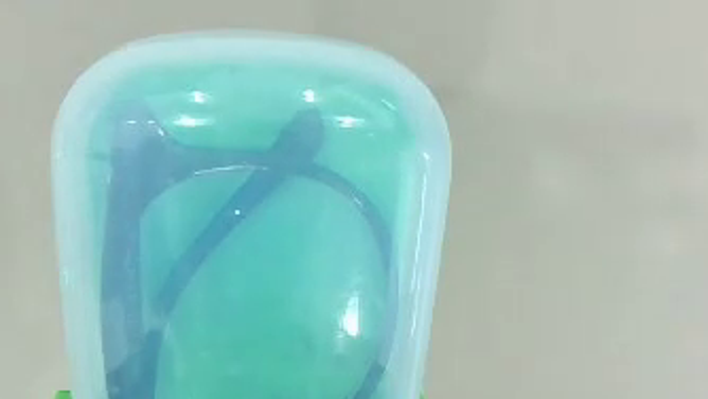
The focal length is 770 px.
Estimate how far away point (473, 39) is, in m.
0.282
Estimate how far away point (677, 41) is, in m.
0.292
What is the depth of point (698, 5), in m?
0.287
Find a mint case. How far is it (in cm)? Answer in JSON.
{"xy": [244, 351], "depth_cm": 11.8}
